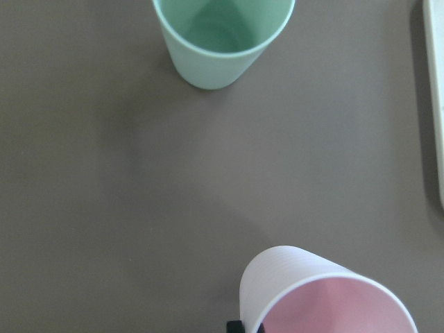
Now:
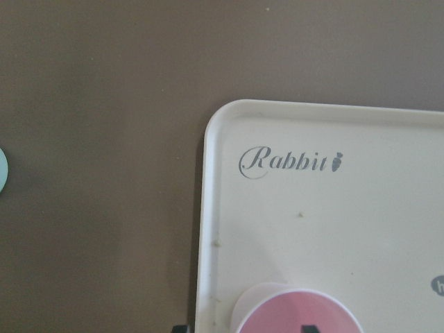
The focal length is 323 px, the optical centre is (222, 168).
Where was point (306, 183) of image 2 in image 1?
out of view
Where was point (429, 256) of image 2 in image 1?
out of view
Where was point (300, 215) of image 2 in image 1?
out of view
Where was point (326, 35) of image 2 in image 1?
out of view
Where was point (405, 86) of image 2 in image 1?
out of view
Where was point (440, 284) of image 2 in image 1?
out of view
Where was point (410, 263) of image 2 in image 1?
out of view
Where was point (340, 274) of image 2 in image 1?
out of view
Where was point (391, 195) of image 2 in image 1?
out of view
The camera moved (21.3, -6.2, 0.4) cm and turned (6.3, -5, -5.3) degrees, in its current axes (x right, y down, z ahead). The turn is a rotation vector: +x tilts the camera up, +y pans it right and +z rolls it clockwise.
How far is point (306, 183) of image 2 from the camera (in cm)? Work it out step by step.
Same point in image 1: out of view, so can't triangulate
Depth by eye ≈ 26.7 cm
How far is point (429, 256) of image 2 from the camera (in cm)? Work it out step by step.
Same point in image 1: out of view, so can't triangulate
Depth by eye ≈ 26.3 cm
